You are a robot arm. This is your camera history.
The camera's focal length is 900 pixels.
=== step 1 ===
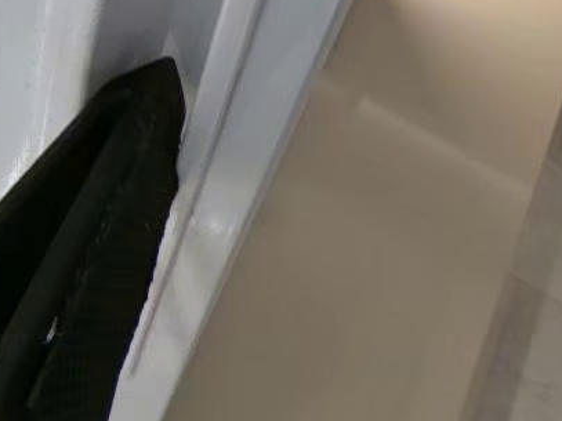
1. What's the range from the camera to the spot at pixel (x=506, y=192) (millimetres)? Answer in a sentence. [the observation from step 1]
I'd estimate 470 millimetres.
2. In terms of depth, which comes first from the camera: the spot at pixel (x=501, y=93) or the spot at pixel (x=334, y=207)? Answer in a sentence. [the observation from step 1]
The spot at pixel (x=334, y=207) is closer.
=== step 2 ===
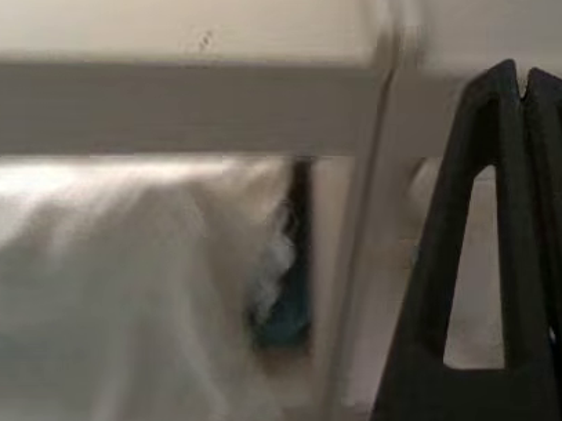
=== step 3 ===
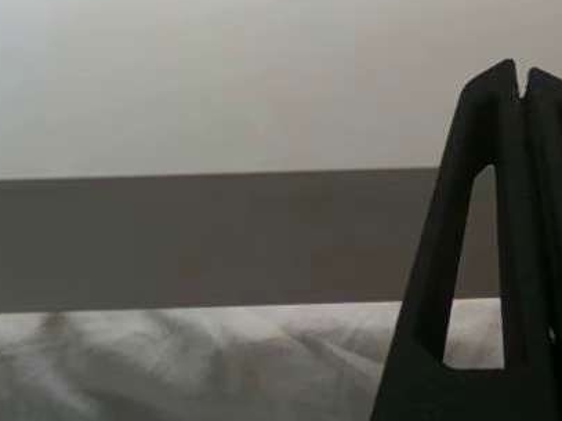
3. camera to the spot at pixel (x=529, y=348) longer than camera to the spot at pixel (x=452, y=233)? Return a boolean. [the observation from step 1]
True
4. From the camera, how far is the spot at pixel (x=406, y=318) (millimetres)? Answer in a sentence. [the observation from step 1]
The spot at pixel (x=406, y=318) sits about 411 millimetres away.
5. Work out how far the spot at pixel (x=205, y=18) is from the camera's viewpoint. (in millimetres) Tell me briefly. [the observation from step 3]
440 millimetres.
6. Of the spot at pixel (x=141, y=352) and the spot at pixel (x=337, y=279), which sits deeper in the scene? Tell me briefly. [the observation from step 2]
The spot at pixel (x=141, y=352), I'd say.
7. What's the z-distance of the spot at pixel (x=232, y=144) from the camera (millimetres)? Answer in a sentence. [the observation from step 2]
The spot at pixel (x=232, y=144) sits about 633 millimetres away.
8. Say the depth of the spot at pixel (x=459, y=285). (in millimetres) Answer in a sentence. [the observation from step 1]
That's 428 millimetres.
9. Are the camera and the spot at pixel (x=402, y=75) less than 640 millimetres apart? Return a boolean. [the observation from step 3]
True
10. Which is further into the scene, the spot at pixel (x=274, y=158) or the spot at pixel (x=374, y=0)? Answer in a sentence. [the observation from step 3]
The spot at pixel (x=374, y=0) is further away.
